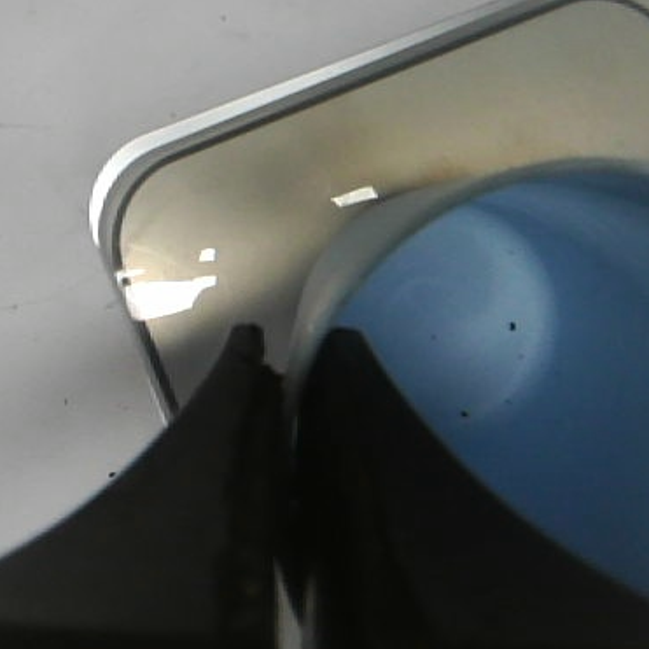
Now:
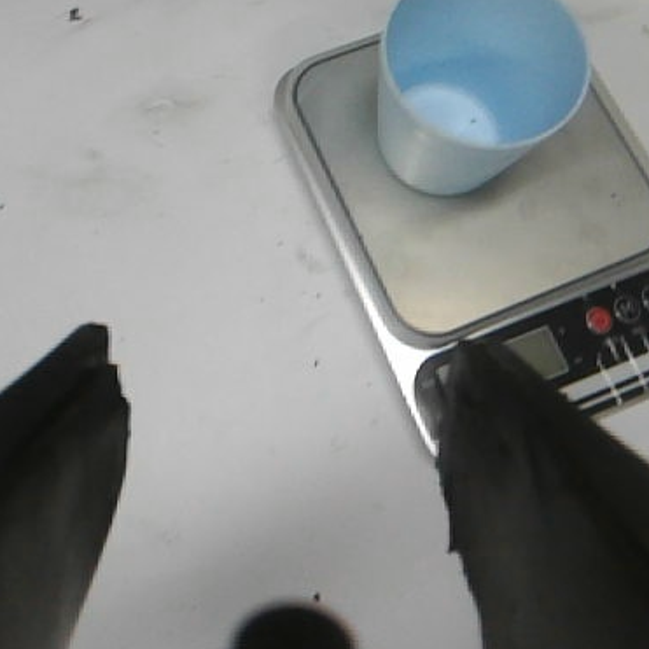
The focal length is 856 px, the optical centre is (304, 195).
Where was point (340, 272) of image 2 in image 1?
hidden
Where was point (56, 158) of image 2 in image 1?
out of view
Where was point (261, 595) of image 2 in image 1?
out of view
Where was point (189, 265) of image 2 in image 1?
out of view
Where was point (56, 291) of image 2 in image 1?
out of view
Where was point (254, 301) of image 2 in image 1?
hidden
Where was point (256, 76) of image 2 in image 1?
[76, 123]
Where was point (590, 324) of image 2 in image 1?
out of view
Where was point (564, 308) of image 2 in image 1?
out of view
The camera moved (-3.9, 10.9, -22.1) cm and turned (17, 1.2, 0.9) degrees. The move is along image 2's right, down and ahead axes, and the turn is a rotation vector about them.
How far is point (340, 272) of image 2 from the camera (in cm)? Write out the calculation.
Match in image 1: hidden, so can't triangulate
Depth: about 40.4 cm
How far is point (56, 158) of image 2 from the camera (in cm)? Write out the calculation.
Match in image 1: out of view, so can't triangulate
Depth: about 41.5 cm
